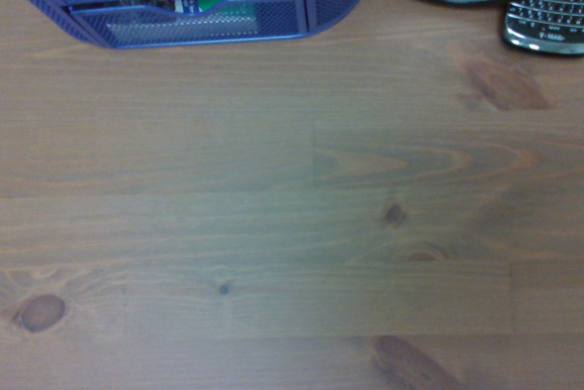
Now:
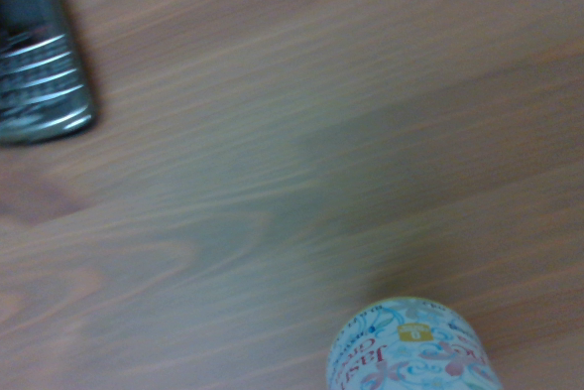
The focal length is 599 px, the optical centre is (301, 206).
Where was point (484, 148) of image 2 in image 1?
out of view
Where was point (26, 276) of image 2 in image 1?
[491, 144]
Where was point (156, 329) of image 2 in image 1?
[575, 209]
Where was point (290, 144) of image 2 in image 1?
out of view
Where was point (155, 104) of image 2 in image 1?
out of view
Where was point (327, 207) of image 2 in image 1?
out of view
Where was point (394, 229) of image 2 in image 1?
out of view
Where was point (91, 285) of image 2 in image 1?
[538, 164]
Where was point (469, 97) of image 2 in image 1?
out of view
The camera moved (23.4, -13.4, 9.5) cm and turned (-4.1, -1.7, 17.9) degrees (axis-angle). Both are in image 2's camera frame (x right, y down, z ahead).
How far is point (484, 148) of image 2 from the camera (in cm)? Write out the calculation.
Match in image 1: out of view, so can't triangulate
Depth ≈ 25.5 cm
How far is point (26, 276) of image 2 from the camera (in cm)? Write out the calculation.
Match in image 1: (491, 144)
Lens distortion: small
With the camera's turn undone = (491, 144) rotated by (4.1, 1.7, -17.9) degrees = (477, 40)
Shift in x = 477 - 26 = 451 px
Pixels from centre = 477 - 301 = 176 px
Depth = (focal length * move right - pixels from centre * move ahead) / shift = (599 * 23.4 - 176 * 9.5) / 451 = (14016.6 - 1672) / 451 = 12344.6 / 451 = 27.4 cm
